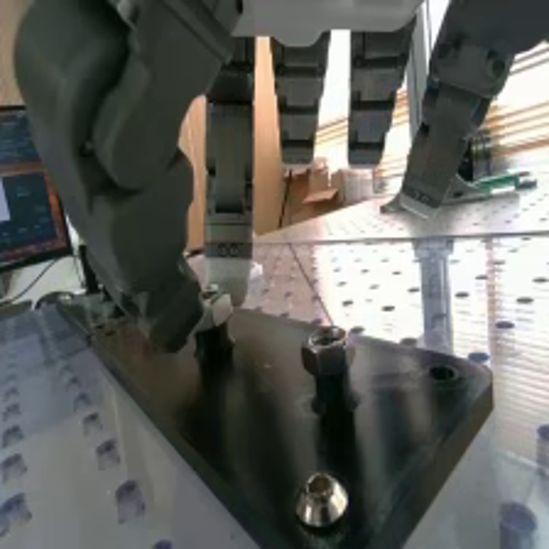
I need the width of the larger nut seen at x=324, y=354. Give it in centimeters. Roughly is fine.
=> 1 centimeter
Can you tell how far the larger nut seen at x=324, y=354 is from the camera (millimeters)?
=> 82 millimeters
